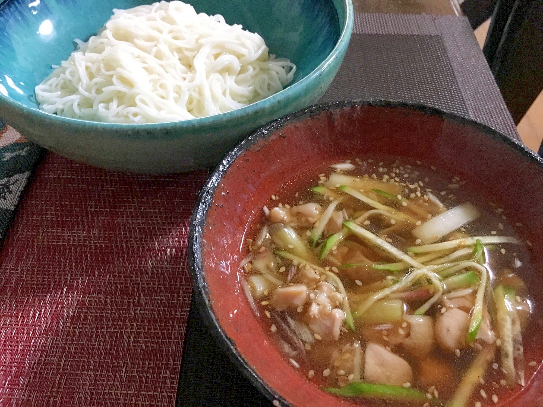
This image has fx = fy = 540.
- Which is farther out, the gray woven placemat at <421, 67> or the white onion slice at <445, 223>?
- the gray woven placemat
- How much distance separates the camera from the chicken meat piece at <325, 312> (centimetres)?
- about 22.5 centimetres
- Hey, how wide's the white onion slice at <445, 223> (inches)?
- about 0.4 inches
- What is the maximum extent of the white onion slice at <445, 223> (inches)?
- about 1.2 inches
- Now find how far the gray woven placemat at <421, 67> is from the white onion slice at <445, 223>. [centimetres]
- about 14.1 centimetres
